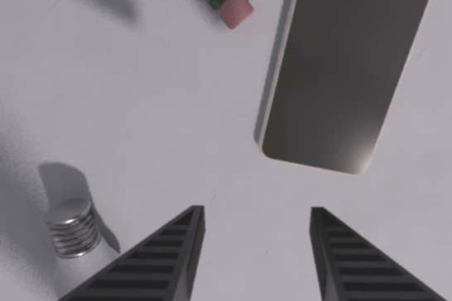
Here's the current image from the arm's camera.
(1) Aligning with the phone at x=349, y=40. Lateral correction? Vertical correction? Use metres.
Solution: right 0.048 m, then up 0.051 m
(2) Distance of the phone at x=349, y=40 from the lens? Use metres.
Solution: 0.191 m
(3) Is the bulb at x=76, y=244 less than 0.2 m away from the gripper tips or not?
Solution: yes
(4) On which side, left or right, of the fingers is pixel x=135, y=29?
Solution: left
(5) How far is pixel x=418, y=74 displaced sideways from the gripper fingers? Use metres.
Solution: right 0.091 m
